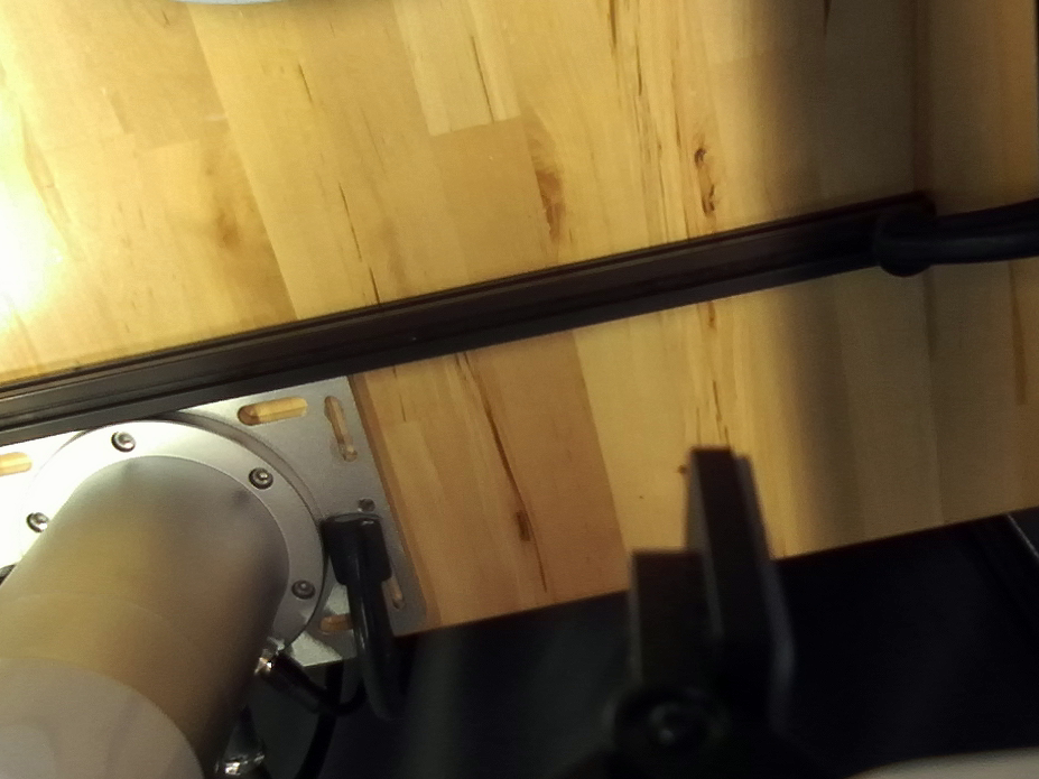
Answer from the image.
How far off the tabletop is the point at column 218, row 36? 0.0cm.
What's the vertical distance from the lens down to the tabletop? 45.7cm.
